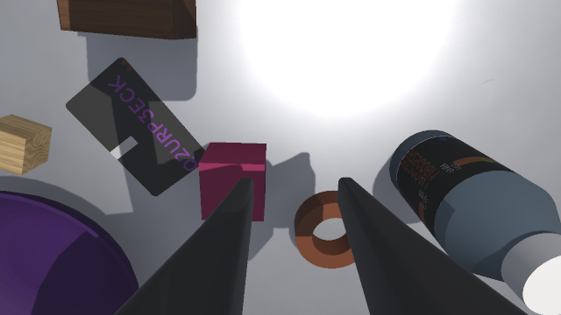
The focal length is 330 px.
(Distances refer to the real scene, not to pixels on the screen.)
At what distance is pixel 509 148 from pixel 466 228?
121 mm

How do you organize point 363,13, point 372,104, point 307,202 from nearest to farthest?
point 363,13
point 372,104
point 307,202

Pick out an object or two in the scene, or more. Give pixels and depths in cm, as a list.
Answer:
- bottle (483, 215): 14.6 cm
- block (227, 172): 19.5 cm
- card (136, 127): 22.3 cm
- bowl (58, 261): 25.7 cm

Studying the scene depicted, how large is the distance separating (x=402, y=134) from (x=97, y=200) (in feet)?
0.74

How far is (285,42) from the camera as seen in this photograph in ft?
0.68

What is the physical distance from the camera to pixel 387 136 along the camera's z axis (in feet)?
0.75

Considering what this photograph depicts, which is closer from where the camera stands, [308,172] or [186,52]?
[186,52]

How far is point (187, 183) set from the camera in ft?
0.79

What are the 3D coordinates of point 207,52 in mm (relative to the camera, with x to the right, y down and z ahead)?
(-46, -66, 207)

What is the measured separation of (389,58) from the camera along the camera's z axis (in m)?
0.21

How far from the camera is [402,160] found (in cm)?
21.8

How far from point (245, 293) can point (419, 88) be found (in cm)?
21.1

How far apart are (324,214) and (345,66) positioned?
0.331 feet

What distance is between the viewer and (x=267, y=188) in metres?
0.24

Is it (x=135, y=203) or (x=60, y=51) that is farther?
(x=135, y=203)

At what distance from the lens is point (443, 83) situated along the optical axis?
21.7 centimetres

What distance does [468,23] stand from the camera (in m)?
0.20

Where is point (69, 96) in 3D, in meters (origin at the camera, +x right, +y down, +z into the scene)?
(-0.139, -0.040, 0.216)
